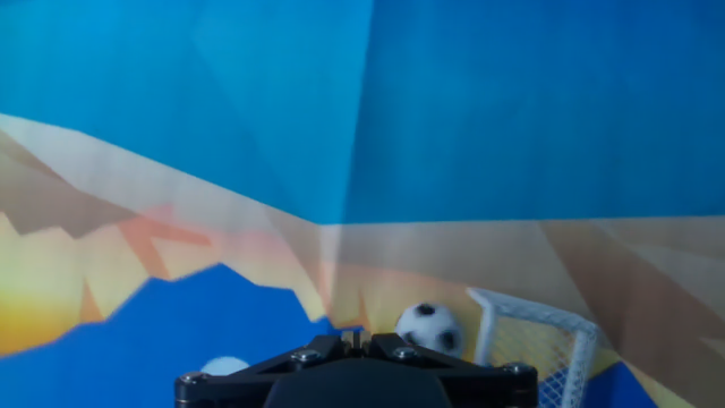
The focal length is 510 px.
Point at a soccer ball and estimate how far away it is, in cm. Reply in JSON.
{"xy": [428, 328], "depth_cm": 26.4}
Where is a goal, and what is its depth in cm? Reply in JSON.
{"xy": [535, 334], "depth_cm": 27.9}
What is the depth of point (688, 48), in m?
0.292
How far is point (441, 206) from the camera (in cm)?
28.6
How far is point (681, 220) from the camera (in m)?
0.284
